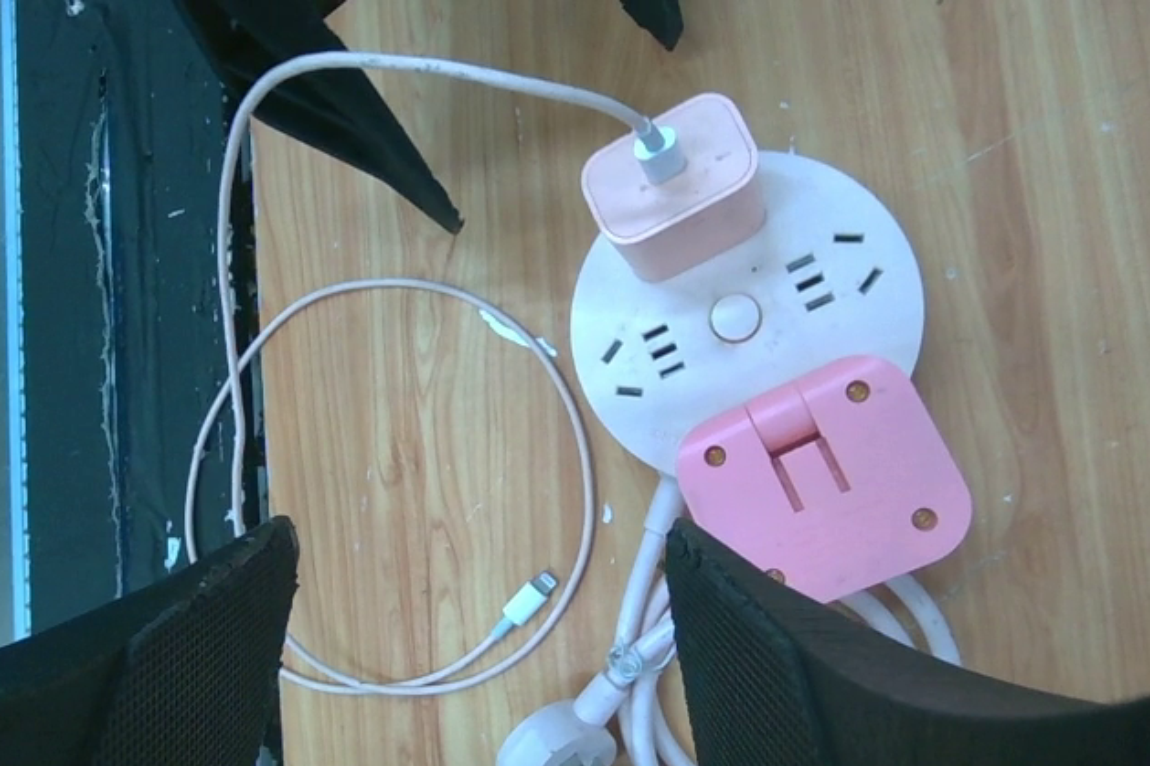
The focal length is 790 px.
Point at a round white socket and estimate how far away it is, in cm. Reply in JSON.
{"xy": [697, 339], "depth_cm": 23.3}
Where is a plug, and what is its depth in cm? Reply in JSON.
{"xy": [558, 750], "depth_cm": 23.4}
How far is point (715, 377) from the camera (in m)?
0.230
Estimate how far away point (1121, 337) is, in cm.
22.1
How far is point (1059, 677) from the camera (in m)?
0.221
